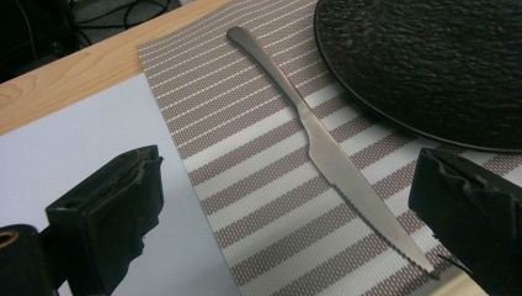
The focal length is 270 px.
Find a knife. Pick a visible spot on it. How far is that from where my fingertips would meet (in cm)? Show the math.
Where the fingertips would meet: at (283, 166), depth ≈ 11.4 cm
Knife: at (340, 170), depth ≈ 17.1 cm
Forward = object depth − fingertip depth = 17.1 − 11.4 = 5.7 cm
Right of the fingertips ≈ 4.1 cm
Down from the fingertips ≈ 0.7 cm
Straight-line distance = √(forward² + right² + down²) = √(5.7² + 4.1² + 0.7²) = 7.1 cm
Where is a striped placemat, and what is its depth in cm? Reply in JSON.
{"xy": [302, 248], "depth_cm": 15.4}
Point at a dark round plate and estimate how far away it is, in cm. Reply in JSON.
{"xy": [422, 57], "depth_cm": 19.5}
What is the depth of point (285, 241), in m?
0.156
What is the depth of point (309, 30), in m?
0.233
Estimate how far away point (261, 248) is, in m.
0.156
